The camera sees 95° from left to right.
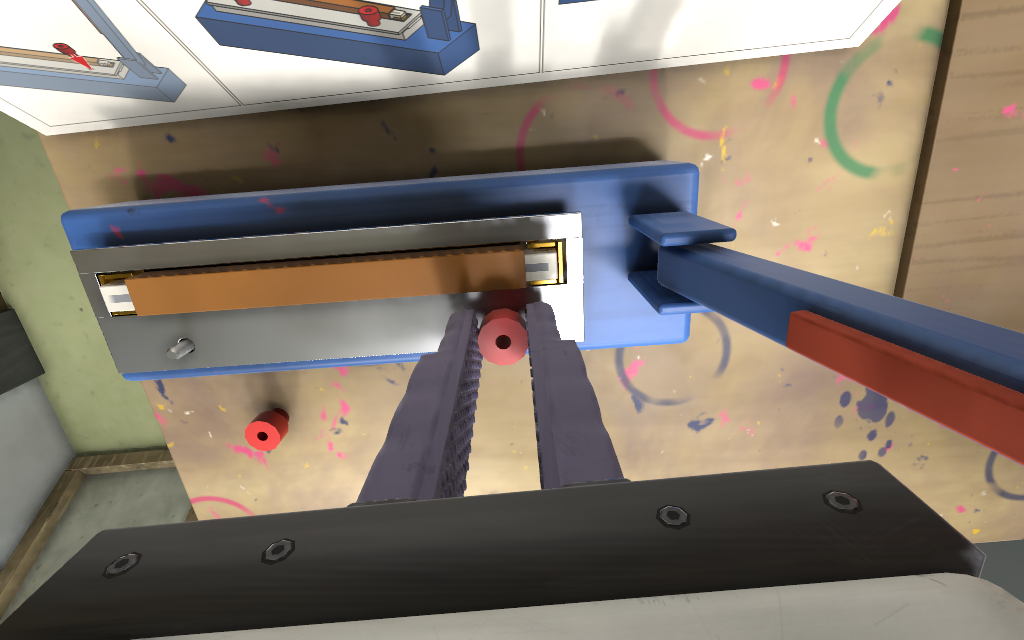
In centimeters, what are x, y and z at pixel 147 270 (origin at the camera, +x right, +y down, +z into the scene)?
(-16.5, -2.2, 21.3)

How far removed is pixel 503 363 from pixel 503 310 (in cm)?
2.3

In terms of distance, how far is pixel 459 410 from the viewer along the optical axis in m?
0.136

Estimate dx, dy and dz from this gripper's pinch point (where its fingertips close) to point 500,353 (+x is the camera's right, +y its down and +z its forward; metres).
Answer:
(-0.001, 0.009, -0.008)

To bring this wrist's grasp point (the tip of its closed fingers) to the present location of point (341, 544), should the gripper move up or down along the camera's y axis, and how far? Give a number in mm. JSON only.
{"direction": "down", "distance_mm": 28}

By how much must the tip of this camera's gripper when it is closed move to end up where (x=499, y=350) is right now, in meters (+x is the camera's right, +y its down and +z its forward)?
(-0.002, 0.008, -0.009)

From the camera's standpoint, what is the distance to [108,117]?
0.238 m

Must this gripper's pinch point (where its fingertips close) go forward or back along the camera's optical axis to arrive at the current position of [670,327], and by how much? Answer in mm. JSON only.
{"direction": "forward", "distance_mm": 31}

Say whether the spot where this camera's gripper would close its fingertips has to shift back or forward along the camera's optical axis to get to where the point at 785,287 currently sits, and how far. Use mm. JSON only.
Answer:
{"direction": "back", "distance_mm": 80}

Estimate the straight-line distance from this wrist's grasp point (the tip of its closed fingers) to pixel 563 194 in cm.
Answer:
6.9

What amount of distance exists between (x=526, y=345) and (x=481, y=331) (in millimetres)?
20

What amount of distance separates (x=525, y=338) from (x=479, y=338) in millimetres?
19

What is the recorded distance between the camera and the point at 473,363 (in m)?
0.174

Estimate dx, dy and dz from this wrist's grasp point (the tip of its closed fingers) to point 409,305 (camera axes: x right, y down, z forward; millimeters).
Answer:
(-43, -12, 7)

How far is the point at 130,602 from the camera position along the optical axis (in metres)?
0.064

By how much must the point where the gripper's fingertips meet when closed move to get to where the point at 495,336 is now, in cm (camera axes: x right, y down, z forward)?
(-0.3, 0.2, -1.1)

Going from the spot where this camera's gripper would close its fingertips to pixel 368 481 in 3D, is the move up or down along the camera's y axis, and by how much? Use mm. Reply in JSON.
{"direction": "down", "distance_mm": 29}

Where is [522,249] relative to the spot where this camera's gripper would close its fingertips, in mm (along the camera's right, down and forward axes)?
(8, -35, -9)

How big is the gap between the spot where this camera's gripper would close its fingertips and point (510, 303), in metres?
0.015

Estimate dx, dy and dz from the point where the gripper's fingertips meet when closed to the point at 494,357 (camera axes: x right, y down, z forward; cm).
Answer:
(-0.4, 1.1, -0.8)
